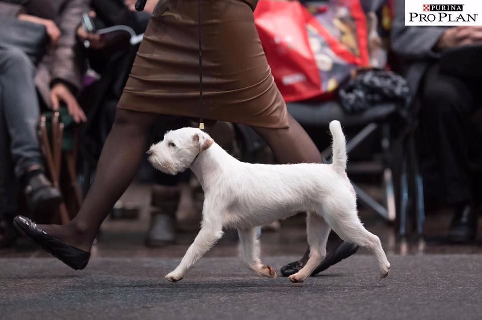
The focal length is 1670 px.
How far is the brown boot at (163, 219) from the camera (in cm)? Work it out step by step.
Edge pixels: (165, 186), (160, 246)
Physical span ≈ 34.6 cm
Span in the image = √((165 − 160)² + (246 − 186)²) = 60 px
Depth = focal length × physical span / span in the image = 1670 × 34.6 / 60 = 963.0 cm
